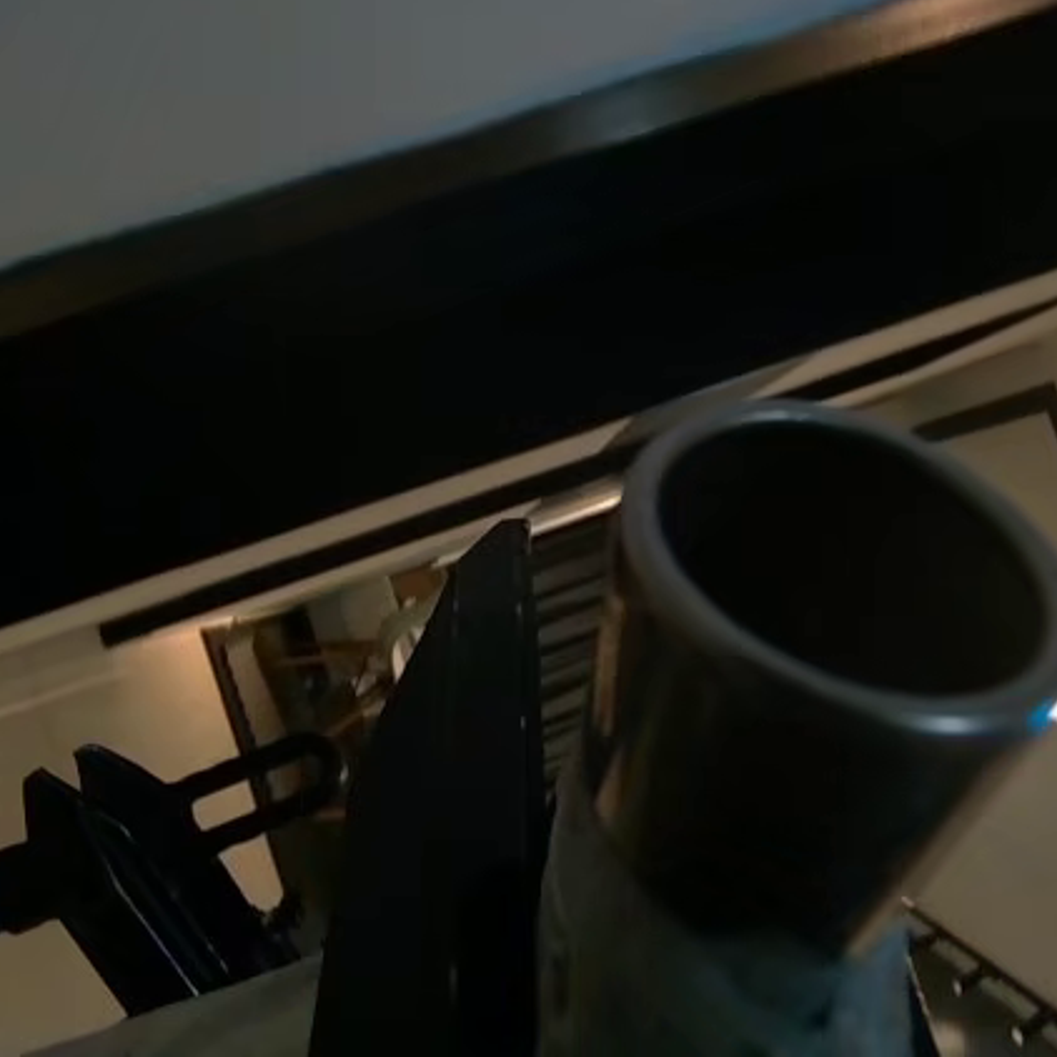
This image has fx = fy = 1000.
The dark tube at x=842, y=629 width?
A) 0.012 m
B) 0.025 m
B) 0.025 m
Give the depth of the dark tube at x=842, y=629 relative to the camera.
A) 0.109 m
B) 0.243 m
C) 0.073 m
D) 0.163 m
C) 0.073 m
